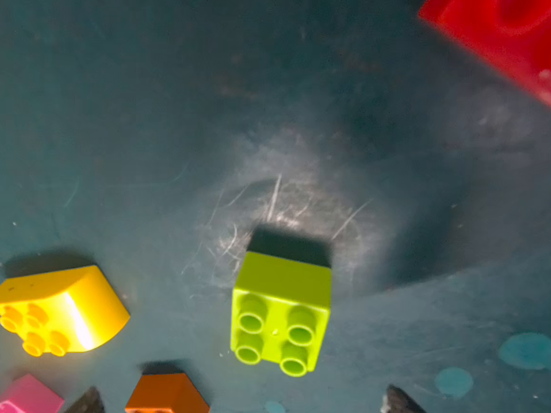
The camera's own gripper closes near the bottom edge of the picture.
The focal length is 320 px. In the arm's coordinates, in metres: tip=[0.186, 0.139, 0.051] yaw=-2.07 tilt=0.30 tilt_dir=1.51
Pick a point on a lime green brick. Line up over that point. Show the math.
Lime green brick: pixel (280, 302)
Going straight down, the gripper lands at: (252, 349)
Error right in the image ≈ 0.007 m
Error up in the image ≈ 0.020 m
Image right, in the arm's axes = (cos(yaw), sin(yaw)) = (cos(-2.07), sin(-2.07)) = (-0.479, -0.878)
Image up, in the arm's axes = (-sin(yaw), cos(yaw)) = (0.878, -0.479)
Move = error right × image right + error up × image up = 0.007 × (-0.479, -0.878) + 0.020 × (0.878, -0.479) = (0.014, -0.016) m
Target = tip + move = (0.186, 0.139) + (0.014, -0.016) = (0.200, 0.123) m
Distance to move = √(0.014² + (-0.016)²) = 0.021 m
Lined up before the move (within 0.02 m)? 0.021 ≥ 0.02, so no
